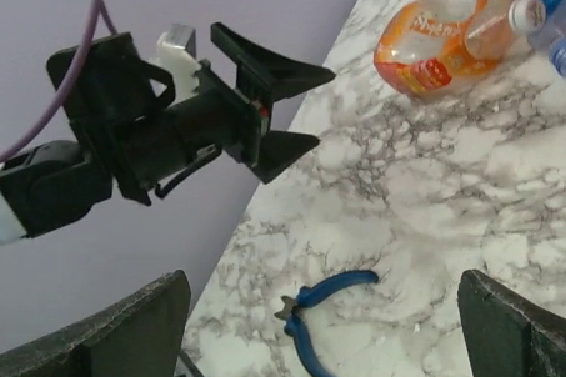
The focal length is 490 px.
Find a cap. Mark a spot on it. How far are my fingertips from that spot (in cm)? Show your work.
Where the fingertips would meet: pixel (322, 281), depth ~ 14.9 cm
Cap: pixel (527, 10), depth ~ 43.0 cm
Forward = object depth - fingertip depth = 43.0 - 14.9 = 28.1 cm
Right of the fingertips ~ 17.1 cm
Down from the fingertips ~ -20.2 cm
Total distance = sqrt(forward**2 + right**2 + down**2) = sqrt(28.1**2 + 17.1**2 + (-20.2)**2) = 38.6 cm
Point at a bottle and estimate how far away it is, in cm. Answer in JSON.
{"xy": [450, 38], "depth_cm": 48.0}
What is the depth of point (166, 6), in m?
0.780
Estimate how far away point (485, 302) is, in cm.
12.1
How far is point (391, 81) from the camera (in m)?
0.566
